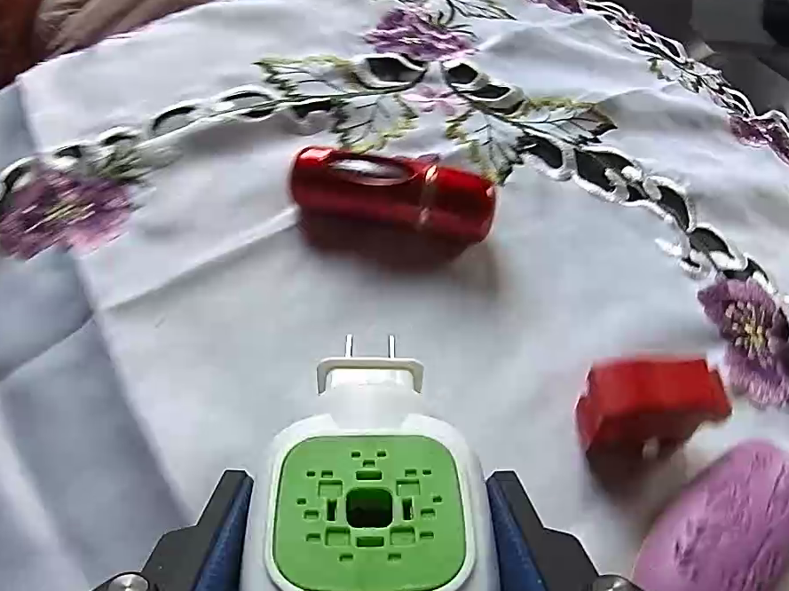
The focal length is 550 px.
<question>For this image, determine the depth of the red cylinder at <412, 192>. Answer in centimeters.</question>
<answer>It's 17.8 cm away.</answer>
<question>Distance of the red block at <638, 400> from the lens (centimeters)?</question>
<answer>The depth is 12.8 cm.</answer>
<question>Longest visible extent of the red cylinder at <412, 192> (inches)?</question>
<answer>I make the red cylinder at <412, 192> about 2.8 in.</answer>
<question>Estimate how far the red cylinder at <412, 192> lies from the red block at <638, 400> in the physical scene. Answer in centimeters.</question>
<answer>Roughly 9.9 cm.</answer>
